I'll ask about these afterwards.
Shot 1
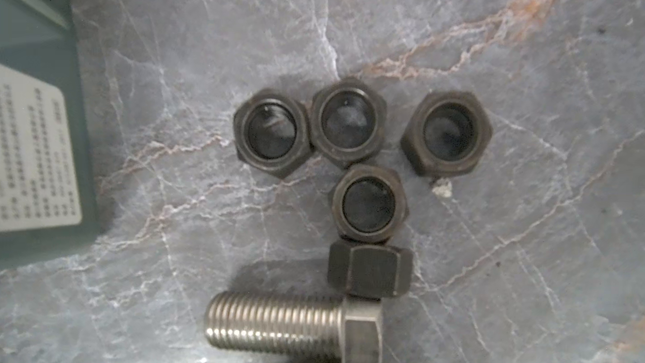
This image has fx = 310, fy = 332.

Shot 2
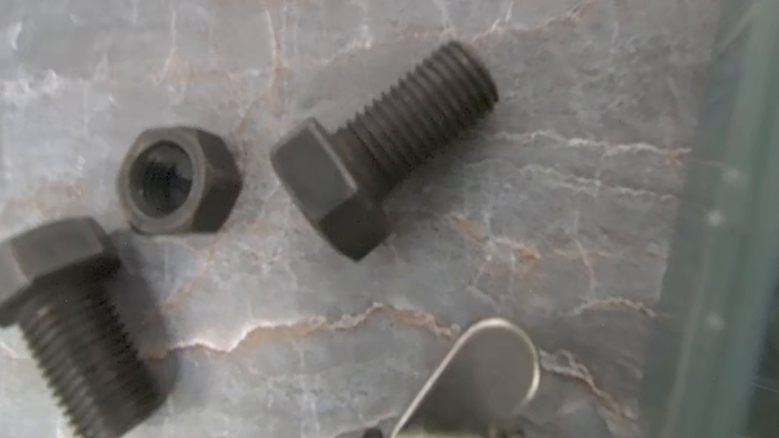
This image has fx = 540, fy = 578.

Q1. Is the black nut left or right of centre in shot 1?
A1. right

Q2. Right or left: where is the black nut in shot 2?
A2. left

